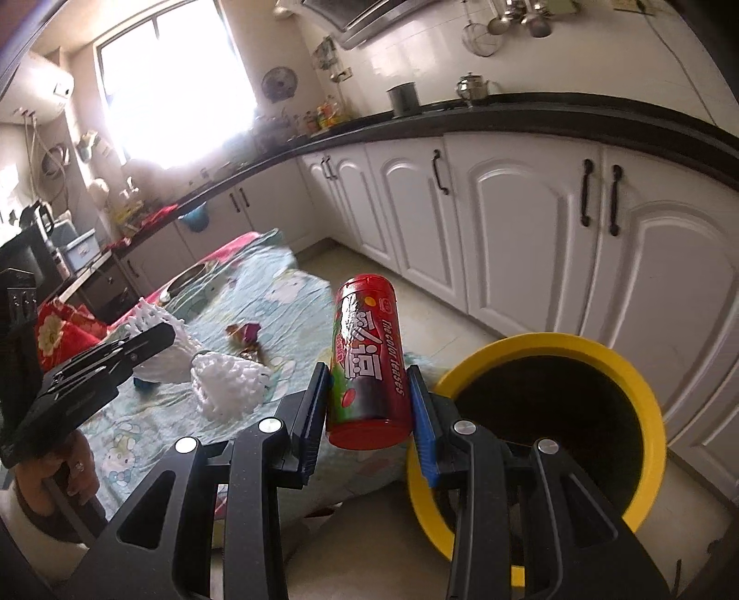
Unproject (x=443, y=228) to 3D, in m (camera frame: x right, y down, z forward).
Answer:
(0.231, -0.226, 0.821)

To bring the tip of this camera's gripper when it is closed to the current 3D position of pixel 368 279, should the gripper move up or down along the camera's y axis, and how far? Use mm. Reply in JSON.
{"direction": "up", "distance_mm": 49}

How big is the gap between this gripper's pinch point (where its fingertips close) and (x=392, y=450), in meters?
0.143

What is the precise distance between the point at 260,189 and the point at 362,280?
5.445ft

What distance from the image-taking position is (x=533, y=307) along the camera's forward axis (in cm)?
64.5

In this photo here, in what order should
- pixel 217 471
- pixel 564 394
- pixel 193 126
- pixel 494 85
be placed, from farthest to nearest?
1. pixel 193 126
2. pixel 494 85
3. pixel 564 394
4. pixel 217 471

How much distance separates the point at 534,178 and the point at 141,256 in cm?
188.1

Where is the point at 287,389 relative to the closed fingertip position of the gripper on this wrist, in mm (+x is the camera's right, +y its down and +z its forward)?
(-85, 55, 152)

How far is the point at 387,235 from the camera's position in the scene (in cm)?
114.8

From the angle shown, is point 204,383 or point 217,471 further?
point 204,383

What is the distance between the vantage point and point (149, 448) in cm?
24.3

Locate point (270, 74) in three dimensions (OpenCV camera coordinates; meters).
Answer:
(-0.756, -1.798, 1.587)

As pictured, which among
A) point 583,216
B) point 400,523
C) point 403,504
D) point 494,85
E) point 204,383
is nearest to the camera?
point 204,383

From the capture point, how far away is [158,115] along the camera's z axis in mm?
1347

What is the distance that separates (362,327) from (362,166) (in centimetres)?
103.0

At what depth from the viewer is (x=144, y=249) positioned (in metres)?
1.282

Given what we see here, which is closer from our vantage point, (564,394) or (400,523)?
(400,523)

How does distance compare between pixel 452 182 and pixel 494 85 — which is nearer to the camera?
pixel 452 182

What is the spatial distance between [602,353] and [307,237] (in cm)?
178.2

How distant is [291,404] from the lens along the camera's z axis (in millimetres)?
93

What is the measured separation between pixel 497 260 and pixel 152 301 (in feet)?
3.244

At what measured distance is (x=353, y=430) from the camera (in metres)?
0.097

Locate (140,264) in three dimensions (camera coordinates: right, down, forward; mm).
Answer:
(-1373, -231, 1298)

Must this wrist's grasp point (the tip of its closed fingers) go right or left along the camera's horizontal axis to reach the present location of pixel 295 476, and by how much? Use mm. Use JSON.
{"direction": "left", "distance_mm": 21}

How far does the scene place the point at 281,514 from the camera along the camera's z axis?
0.637ft

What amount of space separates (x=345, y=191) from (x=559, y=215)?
40.49 inches

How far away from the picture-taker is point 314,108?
1848mm
